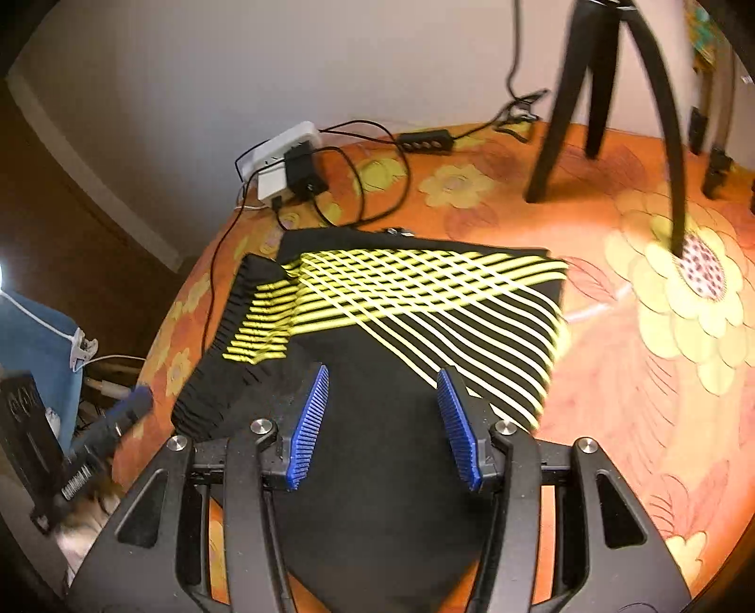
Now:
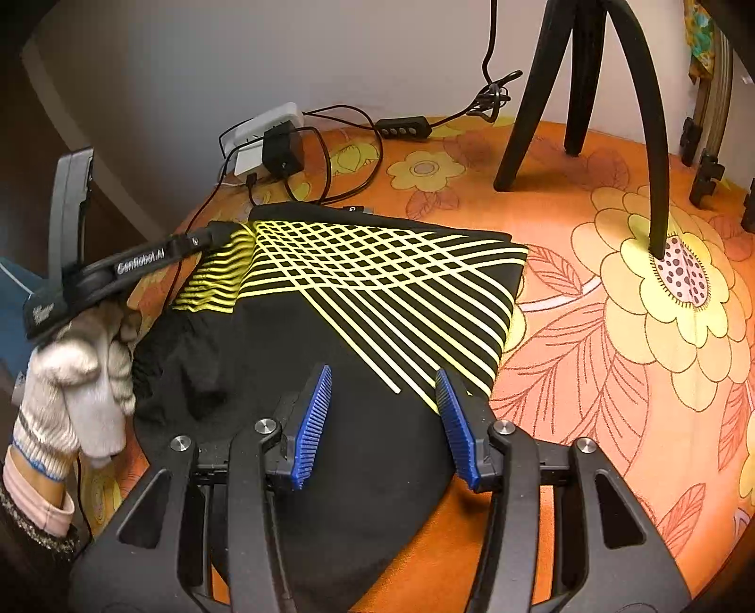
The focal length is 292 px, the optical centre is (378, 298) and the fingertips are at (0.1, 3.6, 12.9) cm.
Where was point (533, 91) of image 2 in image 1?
[559, 109]
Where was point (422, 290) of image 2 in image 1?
[477, 309]
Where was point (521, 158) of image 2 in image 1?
[550, 171]
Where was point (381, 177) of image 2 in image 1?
[413, 195]
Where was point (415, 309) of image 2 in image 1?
[474, 328]
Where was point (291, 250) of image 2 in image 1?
[337, 280]
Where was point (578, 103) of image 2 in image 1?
[596, 108]
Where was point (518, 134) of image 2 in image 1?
[547, 150]
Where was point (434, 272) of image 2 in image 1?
[483, 291]
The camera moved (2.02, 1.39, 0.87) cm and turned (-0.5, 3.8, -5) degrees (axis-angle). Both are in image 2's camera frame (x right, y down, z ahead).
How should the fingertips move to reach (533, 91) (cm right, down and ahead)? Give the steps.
In image 1: (559, 109)
Lens distortion: too large to triangulate
Estimated depth ~ 11.5 cm
Right of the camera ~ 8.7 cm
Down from the camera ~ -11.6 cm
Offset = (right, down, depth) - fingertips = (8.7, -11.6, 11.5) - (0.1, 3.6, 12.9) = (8.6, -15.2, -1.4) cm
Is that point where the fingertips would close? no
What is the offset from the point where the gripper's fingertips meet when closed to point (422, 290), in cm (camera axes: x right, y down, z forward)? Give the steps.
In image 1: (477, 309)
Lens distortion: too large to triangulate
Estimated depth ~ 14.4 cm
Right of the camera = (x - centre x) * depth / focal length = (422 - 378) * 14.4 / 292 = 2.2 cm
Down from the camera = (y - centre y) * depth / focal length = (290 - 298) * 14.4 / 292 = -0.4 cm
Offset = (right, down, depth) - fingertips = (2.2, -0.4, 14.4) - (0.1, 3.6, 12.9) = (2.1, -4.0, 1.5) cm
Is that point where the fingertips would close? no
